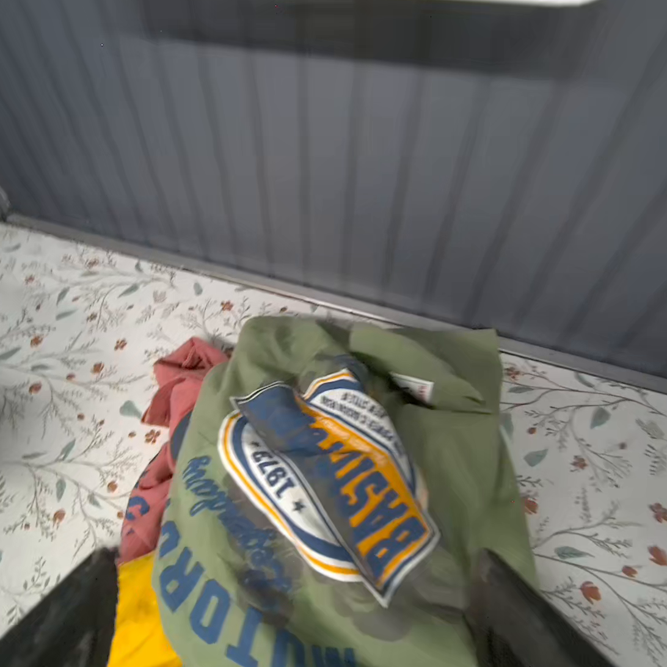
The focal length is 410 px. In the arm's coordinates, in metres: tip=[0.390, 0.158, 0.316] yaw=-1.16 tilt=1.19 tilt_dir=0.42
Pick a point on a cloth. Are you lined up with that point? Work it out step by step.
Cloth: at (312, 594)
Where the gripper would land if it went straight down: (297, 654)
Error right in the picture ~ 0.008 m
Error up in the picture ~ 0.027 m
Picture right, in the arm's axes = (cos(yaw), sin(yaw)) = (cos(-1.16), sin(-1.16)) = (0.399, -0.917)
Picture up, in the arm's axes = (-sin(yaw), cos(yaw)) = (0.917, 0.399)
Move = error right * picture right + error up * picture up = 0.008 * (0.399, -0.917) + 0.027 * (0.917, 0.399) = (0.028, 0.003) m
Goal = tip + move = (0.390, 0.158) + (0.028, 0.003) = (0.418, 0.161) m
Length of the move = sqrt(0.028**2 + 0.003**2) = 0.028 m
Lined up (within 0.02 m)? 0.028 >= 0.02, so no
